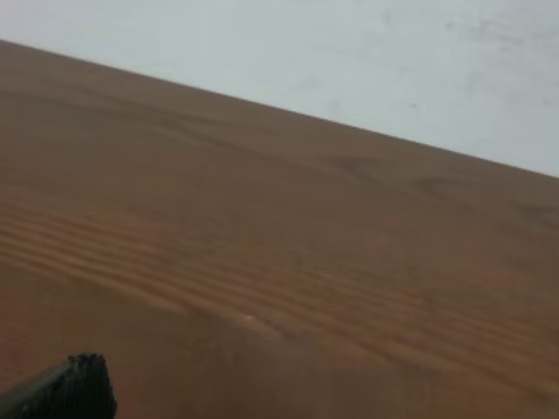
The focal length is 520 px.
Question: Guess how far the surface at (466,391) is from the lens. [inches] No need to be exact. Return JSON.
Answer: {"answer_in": 12}

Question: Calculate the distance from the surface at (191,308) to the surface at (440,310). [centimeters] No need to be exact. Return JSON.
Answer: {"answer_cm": 18}

